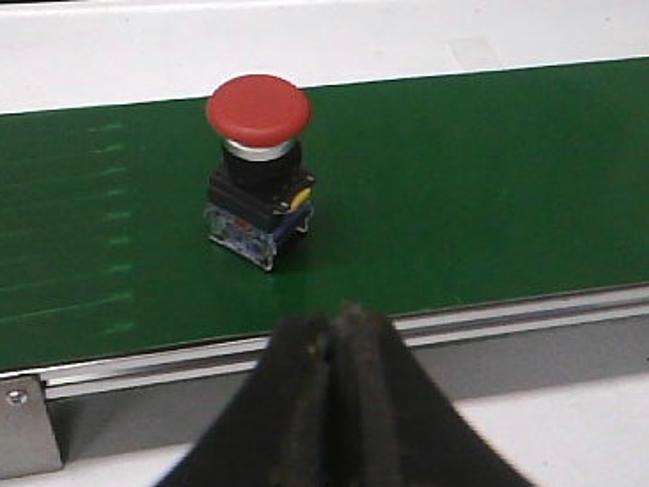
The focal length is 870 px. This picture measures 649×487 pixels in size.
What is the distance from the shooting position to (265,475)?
3.12 inches

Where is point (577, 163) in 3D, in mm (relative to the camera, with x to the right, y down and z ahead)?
(120, -38, 412)

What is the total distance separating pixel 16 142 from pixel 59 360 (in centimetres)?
12.6

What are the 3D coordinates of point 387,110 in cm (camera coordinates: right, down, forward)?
(3.2, -6.7, 43.2)

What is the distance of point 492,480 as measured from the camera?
0.079 m

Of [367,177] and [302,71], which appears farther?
[302,71]

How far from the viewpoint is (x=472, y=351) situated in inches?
16.69

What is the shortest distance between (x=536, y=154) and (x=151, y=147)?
183mm

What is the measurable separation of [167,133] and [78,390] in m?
0.132

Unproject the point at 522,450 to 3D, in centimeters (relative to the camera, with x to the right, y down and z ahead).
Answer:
(8.7, 9.0, 39.1)

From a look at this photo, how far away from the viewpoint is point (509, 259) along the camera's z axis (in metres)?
0.371

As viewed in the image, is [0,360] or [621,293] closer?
[0,360]

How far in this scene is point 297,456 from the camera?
0.273 ft

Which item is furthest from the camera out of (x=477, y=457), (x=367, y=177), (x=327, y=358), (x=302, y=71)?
(x=302, y=71)

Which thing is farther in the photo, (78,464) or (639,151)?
(639,151)

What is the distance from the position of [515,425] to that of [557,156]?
0.127 m

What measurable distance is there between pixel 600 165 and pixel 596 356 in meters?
0.092

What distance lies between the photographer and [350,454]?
0.101 meters

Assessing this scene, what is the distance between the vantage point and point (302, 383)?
0.098 metres

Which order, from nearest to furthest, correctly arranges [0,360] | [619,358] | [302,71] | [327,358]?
1. [327,358]
2. [0,360]
3. [619,358]
4. [302,71]

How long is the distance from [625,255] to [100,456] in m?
0.239

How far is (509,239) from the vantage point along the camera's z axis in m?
0.377

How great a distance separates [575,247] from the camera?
0.377 meters
